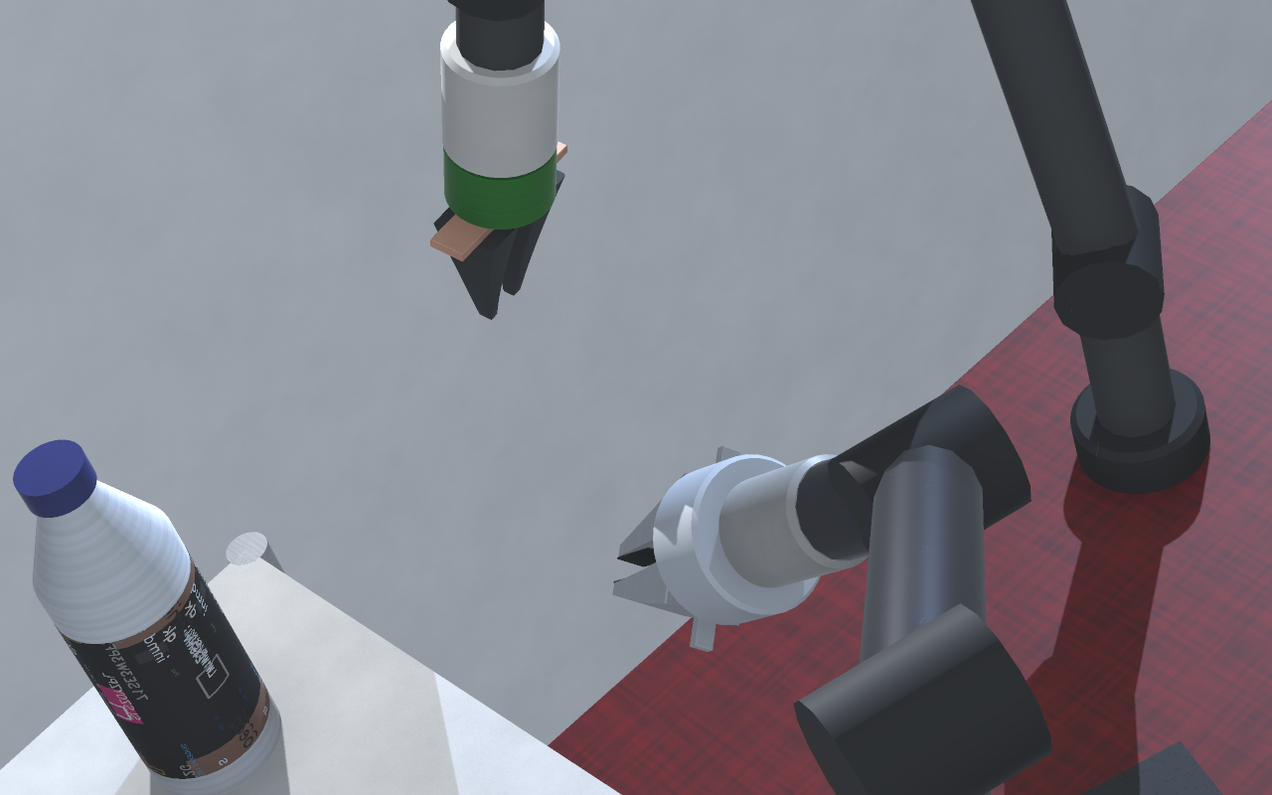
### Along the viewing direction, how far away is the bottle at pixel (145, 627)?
roughly 1108 millimeters

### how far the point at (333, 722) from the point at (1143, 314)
roughly 533 millimeters

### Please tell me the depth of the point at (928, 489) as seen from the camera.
roughly 1138 millimeters

